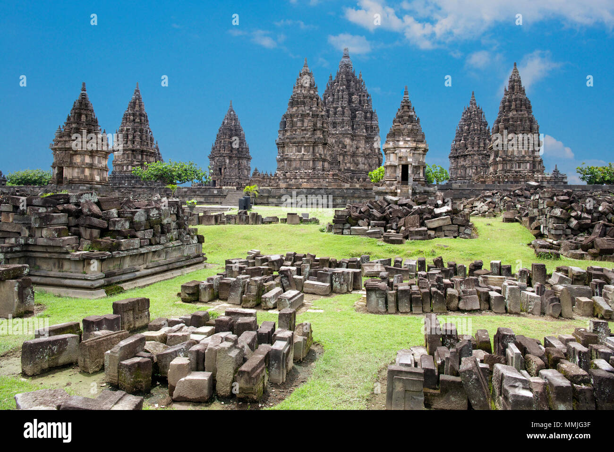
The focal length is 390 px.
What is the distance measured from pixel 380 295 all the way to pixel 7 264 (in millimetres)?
7553

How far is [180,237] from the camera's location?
1090 centimetres

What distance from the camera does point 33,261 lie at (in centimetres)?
822

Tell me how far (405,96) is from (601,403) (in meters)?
25.0

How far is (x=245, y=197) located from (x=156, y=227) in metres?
15.1

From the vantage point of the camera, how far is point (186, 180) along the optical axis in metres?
48.4

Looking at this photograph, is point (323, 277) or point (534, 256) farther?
point (534, 256)

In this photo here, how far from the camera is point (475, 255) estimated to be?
39.6ft

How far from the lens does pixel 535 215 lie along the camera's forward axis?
16250 mm

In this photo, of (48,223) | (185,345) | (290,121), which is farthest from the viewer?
(290,121)

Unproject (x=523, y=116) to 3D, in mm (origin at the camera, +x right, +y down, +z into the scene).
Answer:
(21841, -11076, 39594)

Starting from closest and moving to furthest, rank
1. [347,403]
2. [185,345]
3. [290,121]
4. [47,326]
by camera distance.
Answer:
[347,403] < [185,345] < [47,326] < [290,121]

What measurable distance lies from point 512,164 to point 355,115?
71.4 feet

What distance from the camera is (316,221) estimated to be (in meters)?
19.2

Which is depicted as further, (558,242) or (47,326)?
(558,242)

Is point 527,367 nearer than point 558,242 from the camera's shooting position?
Yes

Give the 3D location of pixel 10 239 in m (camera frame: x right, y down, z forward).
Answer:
(-6.23, 0.28, 8.22)

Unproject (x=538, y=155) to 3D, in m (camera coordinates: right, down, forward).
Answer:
(23.18, -7.09, 39.19)

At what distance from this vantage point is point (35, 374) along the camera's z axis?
4.44 meters

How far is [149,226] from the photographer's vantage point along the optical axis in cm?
966

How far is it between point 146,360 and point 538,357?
423cm

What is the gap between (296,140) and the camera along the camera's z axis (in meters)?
40.5

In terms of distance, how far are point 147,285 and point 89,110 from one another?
28264mm
